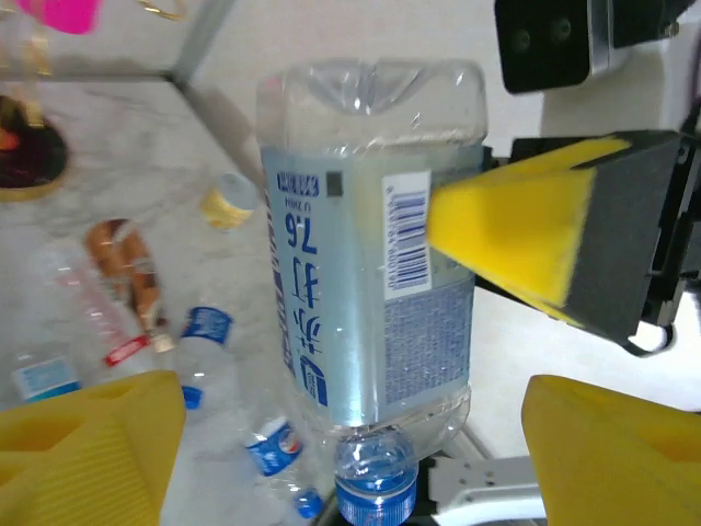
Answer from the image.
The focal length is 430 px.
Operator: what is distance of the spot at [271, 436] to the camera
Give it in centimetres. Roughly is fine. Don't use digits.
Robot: Forty-nine centimetres.
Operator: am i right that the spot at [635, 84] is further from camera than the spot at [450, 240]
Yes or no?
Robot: Yes.
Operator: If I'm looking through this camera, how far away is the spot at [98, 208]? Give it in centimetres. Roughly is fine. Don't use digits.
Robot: Fifty-six centimetres.
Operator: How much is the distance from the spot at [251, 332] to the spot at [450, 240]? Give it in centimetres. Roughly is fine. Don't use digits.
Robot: Fifty-four centimetres.
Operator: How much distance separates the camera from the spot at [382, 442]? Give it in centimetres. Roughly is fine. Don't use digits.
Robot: Fifteen centimetres.
